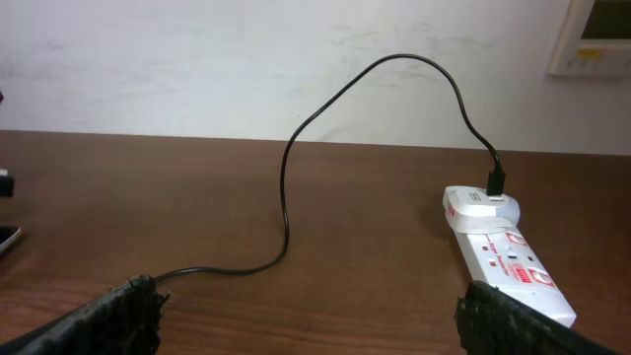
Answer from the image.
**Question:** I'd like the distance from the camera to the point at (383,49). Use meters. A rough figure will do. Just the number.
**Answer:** 0.53

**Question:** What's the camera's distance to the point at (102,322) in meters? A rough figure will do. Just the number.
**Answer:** 0.07

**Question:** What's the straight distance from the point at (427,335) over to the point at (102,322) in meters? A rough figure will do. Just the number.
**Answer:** 0.26

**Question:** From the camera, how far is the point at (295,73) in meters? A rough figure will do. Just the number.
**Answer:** 0.56

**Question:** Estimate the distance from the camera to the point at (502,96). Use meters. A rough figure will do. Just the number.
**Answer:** 0.54

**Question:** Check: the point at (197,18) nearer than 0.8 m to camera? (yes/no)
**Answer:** yes

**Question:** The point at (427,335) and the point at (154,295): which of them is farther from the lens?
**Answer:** point at (427,335)

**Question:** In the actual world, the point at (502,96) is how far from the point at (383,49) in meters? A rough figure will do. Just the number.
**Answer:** 0.22

